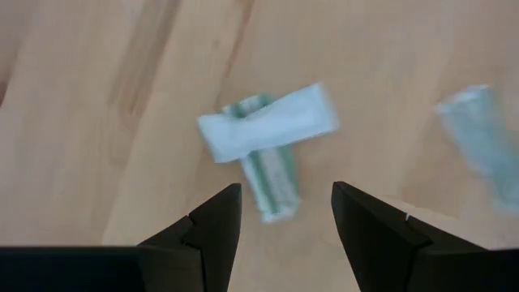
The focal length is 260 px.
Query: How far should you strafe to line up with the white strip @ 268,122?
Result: 0.2 inches to the left
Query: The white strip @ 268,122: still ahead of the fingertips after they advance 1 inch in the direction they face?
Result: yes
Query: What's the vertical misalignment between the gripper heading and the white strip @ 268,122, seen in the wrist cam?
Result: 0.4 inches up
